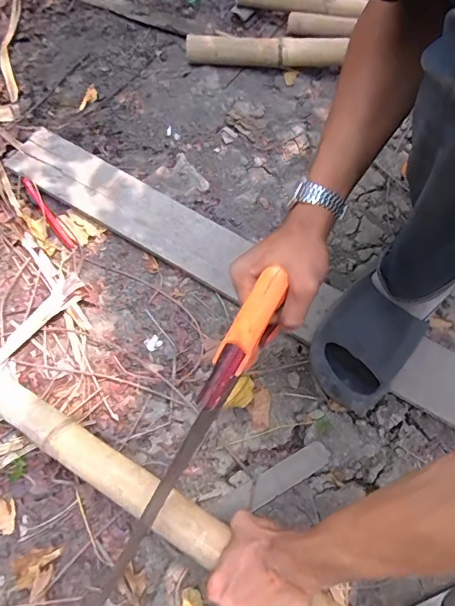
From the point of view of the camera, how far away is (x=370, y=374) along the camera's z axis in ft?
1.80

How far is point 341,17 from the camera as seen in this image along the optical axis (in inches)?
31.42

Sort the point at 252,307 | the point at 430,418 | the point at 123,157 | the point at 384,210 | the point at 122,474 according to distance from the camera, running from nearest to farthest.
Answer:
the point at 252,307
the point at 122,474
the point at 430,418
the point at 384,210
the point at 123,157

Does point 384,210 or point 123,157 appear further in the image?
point 123,157

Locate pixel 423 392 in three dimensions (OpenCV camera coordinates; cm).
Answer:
(26.7, 12.2, 58.8)

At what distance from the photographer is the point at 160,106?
0.79 metres

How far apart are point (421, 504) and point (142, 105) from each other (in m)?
0.75

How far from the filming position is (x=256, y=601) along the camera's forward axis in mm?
428

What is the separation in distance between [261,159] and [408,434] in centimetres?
49.1

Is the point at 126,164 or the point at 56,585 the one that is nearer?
the point at 56,585

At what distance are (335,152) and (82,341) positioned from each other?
0.43m

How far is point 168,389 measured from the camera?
0.62 meters

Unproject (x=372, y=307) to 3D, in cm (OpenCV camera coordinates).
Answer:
(19.4, 0.6, 57.8)

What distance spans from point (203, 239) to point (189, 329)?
14.0 centimetres

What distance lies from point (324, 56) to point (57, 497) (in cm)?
82.5

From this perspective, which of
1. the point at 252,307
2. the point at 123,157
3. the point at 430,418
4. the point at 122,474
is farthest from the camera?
the point at 123,157

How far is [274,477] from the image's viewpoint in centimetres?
57.5

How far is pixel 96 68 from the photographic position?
0.84 metres

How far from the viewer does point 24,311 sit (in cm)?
66.9

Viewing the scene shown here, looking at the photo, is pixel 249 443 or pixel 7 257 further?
pixel 7 257

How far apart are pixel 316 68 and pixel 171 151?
1.025 ft

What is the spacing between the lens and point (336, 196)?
16.52 inches

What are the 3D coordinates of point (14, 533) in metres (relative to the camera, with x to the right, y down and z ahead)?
(-0.261, 0.285, 0.562)
